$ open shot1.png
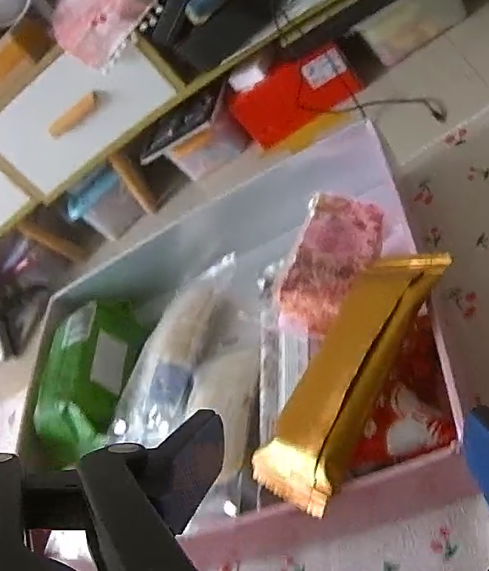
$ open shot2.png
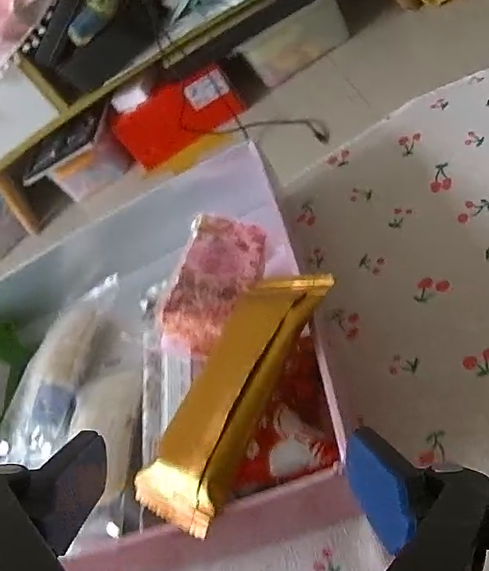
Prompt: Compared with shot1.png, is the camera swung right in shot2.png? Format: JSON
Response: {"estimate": "yes"}

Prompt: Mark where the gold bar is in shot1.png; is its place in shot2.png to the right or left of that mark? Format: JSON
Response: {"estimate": "left"}

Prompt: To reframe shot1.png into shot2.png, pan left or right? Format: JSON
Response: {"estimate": "right"}

